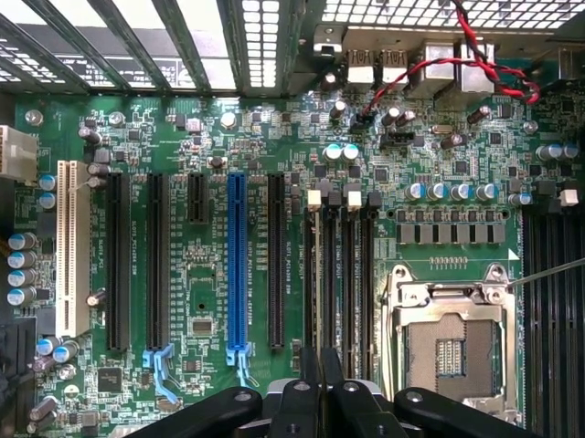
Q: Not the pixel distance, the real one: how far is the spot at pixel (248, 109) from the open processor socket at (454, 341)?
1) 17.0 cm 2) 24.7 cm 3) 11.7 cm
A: 1
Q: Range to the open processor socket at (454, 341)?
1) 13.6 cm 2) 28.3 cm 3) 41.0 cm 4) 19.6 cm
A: 4
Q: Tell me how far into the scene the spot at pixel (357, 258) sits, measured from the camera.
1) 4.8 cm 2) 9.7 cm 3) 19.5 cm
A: 3
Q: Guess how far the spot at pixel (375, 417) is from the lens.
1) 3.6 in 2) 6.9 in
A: 1
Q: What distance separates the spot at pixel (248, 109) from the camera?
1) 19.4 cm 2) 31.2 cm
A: 1
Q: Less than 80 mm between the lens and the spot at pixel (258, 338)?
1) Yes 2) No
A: 2
